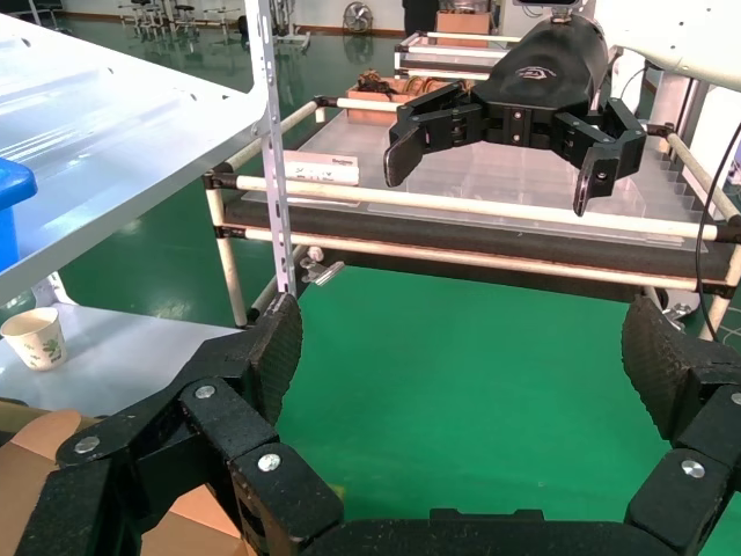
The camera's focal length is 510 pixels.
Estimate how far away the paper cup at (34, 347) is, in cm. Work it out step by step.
True size ≈ 9.0 cm
Opposite edges: (26, 312), (40, 369)
Size in pixels = sqrt((40 - 26)^2 + (369 - 312)^2) = 59 px
Distance from the camera = focal length * true size / size in pixels = 510 * 9.0 / 59 = 77.8 cm
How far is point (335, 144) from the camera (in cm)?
122.7
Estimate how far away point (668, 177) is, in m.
1.240
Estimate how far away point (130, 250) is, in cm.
228.1
